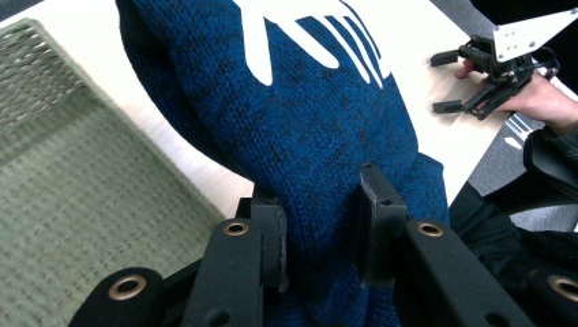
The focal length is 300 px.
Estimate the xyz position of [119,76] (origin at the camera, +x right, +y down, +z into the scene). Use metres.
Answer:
(-0.224, -0.115, 0.388)

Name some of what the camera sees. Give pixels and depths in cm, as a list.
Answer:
- garment (307, 136): 8.5 cm

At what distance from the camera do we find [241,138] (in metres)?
0.077

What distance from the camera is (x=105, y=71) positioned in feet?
1.270

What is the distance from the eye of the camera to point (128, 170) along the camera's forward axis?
0.348m

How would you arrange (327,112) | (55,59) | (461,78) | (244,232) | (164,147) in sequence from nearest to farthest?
(244,232) < (327,112) < (55,59) < (164,147) < (461,78)

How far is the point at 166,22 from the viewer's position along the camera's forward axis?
0.231ft

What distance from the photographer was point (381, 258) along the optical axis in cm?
7.9

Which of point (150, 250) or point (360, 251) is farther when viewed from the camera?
point (150, 250)

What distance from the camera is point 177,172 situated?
0.901 feet

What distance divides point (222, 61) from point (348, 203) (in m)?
0.053

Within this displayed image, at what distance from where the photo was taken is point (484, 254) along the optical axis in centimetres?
51.3

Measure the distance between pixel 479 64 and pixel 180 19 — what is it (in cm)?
52.3

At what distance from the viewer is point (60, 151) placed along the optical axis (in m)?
0.339

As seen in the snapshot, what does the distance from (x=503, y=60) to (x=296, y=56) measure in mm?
428

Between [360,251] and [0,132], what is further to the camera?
[0,132]

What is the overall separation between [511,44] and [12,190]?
0.621 m

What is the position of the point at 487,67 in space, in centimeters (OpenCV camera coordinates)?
(30.0, -14.6, 44.5)
